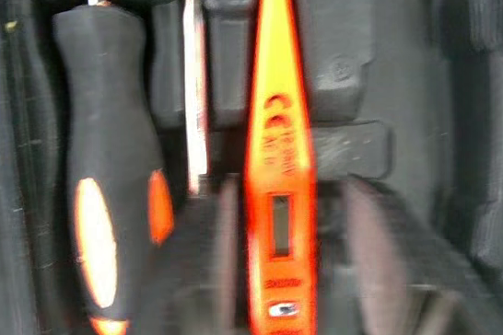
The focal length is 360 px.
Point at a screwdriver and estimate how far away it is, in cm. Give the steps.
Location: (118, 189)
Edge pixels: (70, 146), (156, 136)
Span in the image = √((156 − 70)² + (146 − 136)²) = 87 px
Real span ≈ 1.9 cm
Distance = focal length × real span / span in the image = 360 × 1.9 / 87 = 7.9 cm
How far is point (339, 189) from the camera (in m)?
0.111
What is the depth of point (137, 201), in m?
0.084
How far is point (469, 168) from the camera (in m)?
0.112
